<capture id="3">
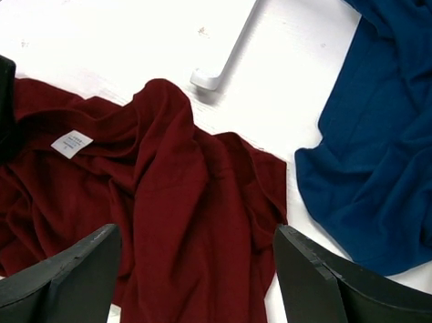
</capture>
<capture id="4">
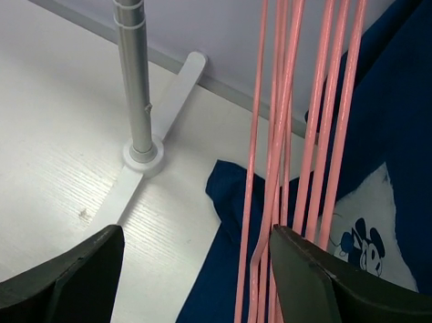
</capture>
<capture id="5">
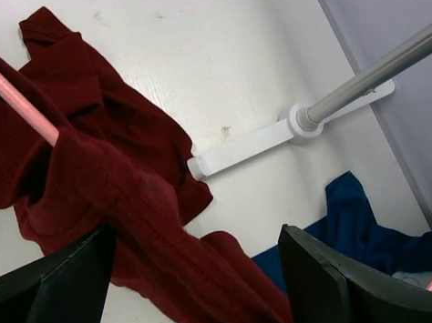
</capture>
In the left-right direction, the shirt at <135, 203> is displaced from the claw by 0.9in left.
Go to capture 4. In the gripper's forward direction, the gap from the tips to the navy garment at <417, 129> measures 5.5in.
